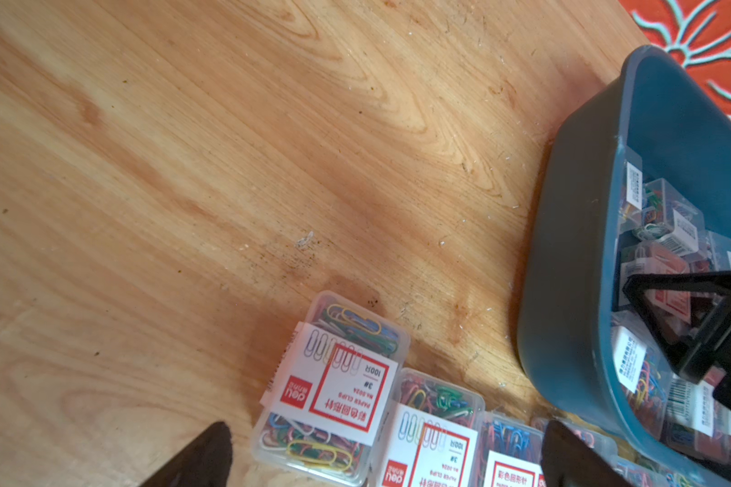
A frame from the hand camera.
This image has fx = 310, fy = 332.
The sideways correction needed to align the end effector with the storage box at 567,283 is 4 inches to the right.
The storage box at 567,283 has a depth from the camera of 7 inches.
